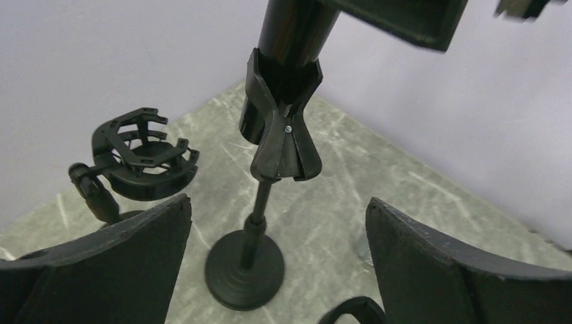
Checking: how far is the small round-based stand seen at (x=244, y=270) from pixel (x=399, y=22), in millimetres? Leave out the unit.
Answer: 382
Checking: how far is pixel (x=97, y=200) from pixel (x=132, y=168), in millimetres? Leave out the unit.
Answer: 52
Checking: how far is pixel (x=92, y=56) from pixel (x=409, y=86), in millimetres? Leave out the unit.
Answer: 506
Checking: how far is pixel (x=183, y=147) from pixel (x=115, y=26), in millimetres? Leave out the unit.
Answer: 218
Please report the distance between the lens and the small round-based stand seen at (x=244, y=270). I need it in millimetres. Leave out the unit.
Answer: 409
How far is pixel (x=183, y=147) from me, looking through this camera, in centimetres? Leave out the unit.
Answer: 30.4
